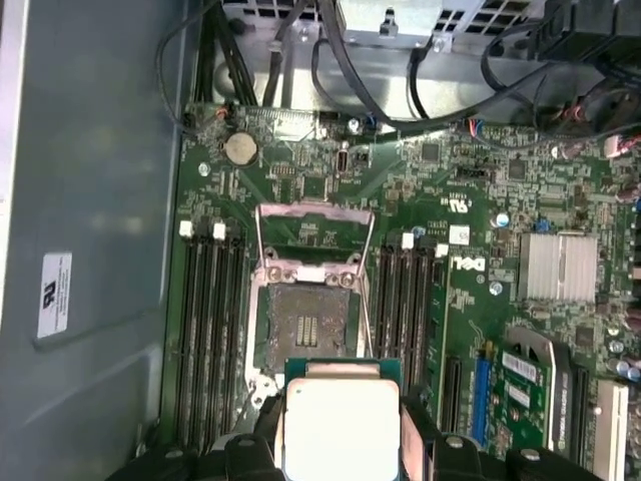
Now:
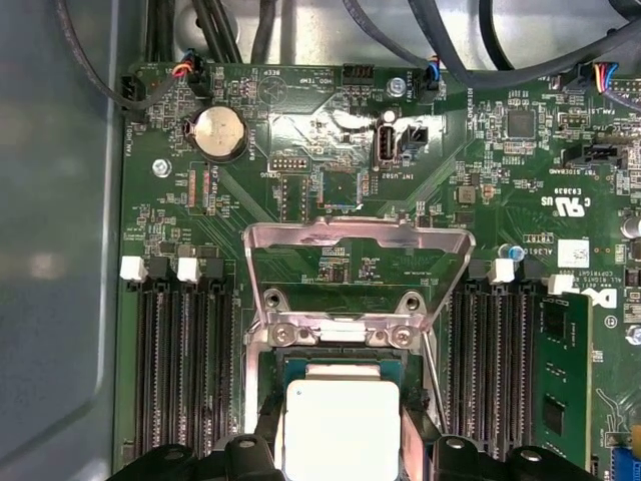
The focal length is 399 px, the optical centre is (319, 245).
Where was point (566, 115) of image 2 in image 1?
[459, 148]
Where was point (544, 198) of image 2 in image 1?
[442, 199]
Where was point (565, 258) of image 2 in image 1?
[454, 237]
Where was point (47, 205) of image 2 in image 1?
[146, 189]
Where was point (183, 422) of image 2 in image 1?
[210, 327]
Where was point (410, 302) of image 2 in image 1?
[355, 261]
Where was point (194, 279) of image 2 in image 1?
[223, 237]
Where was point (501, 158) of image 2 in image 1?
[416, 173]
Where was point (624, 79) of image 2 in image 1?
[497, 126]
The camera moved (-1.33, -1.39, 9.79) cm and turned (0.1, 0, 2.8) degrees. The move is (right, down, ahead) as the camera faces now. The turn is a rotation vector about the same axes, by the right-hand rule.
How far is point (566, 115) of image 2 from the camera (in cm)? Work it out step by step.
Match in image 1: (459, 148)
Lens distortion: small
With the camera's turn undone = (459, 148) rotated by (-0.1, 0, -2.8) degrees = (454, 142)
Shift in x = 454 − 566 = -112 px
Pixels from centre = 454 − 319 = 135 px
Depth = (focal length × move right − pixels from centre × move ahead) / shift = (399 × (-1.33) − 135 × 9.79) / (-112) = (-530.67 − 1321.65) / (-112) = -1852.32 / (-112) = 16.5 cm
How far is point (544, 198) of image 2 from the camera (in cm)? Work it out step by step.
Match in image 1: (442, 199)
Lens distortion: small
With the camera's turn undone = (442, 199) rotated by (-0.1, 0, -2.8) degrees = (440, 194)
Shift in x = 440 − 544 = -104 px
Pixels from centre = 440 − 319 = 121 px
Depth = (focal length × move right − pixels from centre × move ahead) / shift = (399 × (-1.33) − 121 × 9.79) / (-104) = (-530.67 − 1184.59) / (-104) = -1715.26 / (-104) = 16.5 cm
